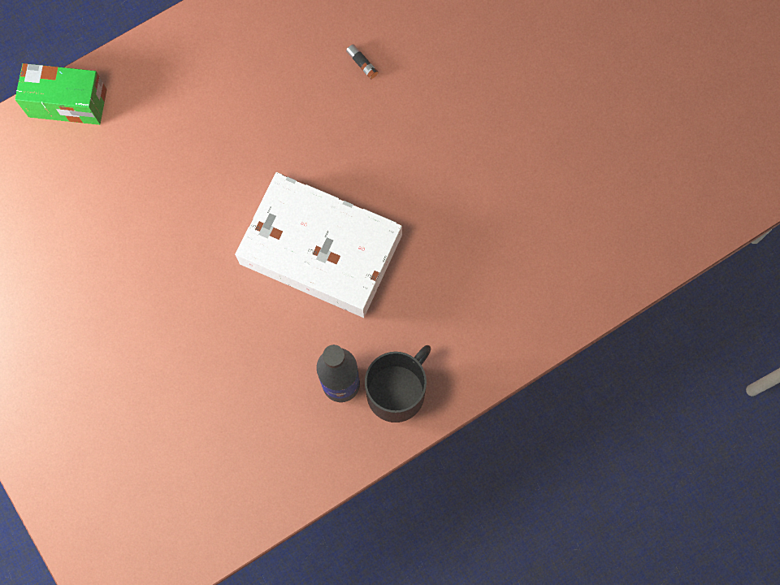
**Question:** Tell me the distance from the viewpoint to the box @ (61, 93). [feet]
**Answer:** 6.1 ft

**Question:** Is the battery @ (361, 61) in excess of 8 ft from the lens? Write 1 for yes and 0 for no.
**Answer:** 0

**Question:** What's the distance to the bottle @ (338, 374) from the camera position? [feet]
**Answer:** 5.3 ft

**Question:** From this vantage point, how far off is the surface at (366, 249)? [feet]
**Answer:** 5.9 ft

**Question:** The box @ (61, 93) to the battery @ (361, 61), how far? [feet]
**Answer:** 1.6 ft

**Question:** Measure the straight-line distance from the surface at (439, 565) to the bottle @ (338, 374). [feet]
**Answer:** 3.7 ft

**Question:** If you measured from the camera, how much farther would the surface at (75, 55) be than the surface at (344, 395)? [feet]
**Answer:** 4.0 ft

